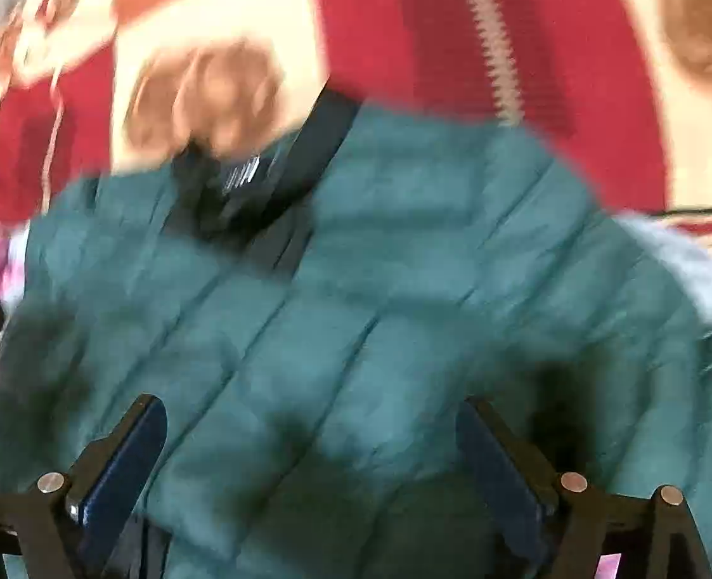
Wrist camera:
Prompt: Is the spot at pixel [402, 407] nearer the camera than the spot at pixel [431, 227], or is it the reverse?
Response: the spot at pixel [402, 407]

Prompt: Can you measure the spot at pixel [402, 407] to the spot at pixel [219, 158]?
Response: 244 millimeters

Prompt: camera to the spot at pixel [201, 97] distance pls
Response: 317 millimeters

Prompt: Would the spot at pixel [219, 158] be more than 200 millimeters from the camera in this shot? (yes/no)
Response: yes

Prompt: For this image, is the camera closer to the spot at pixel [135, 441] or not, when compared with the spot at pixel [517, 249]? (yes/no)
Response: yes

